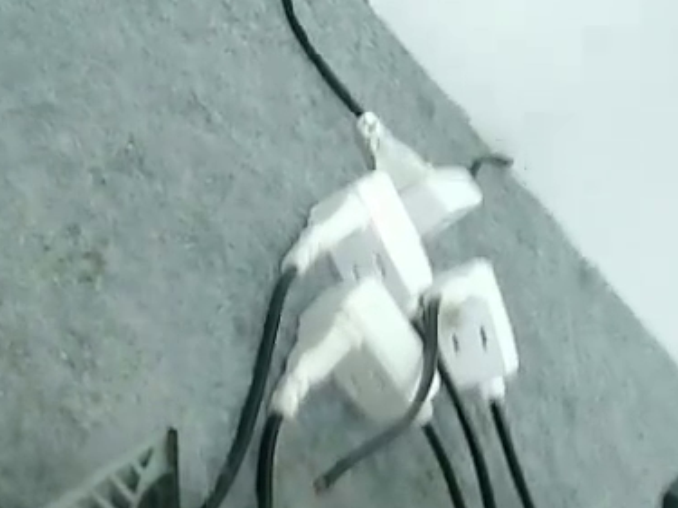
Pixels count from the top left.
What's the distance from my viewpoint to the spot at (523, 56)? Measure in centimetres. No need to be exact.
Around 48 centimetres
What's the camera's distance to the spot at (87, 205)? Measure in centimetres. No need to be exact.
Around 24 centimetres
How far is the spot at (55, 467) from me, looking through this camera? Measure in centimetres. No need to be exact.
Around 19 centimetres
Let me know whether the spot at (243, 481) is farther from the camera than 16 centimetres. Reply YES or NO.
YES
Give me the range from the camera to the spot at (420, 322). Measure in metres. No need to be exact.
Around 0.32 metres
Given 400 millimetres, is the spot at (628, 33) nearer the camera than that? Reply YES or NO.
NO
